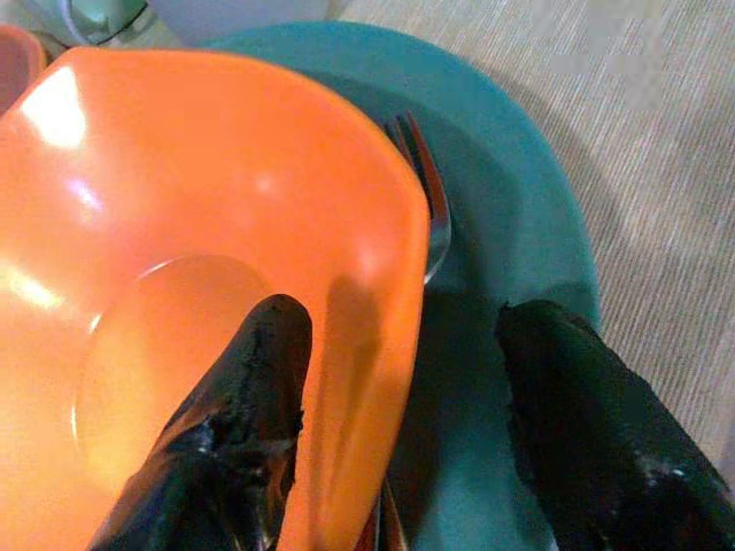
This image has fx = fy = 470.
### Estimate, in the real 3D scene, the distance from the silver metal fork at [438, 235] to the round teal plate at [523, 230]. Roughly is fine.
~2 centimeters

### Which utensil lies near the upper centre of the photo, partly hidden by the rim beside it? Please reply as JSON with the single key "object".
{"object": "fork"}

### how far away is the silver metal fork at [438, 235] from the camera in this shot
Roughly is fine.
~12 centimeters

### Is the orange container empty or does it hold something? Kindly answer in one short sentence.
The orange container is empty.

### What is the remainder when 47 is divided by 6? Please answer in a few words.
The remainder is 5.

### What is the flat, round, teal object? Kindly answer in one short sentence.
It is a plate.

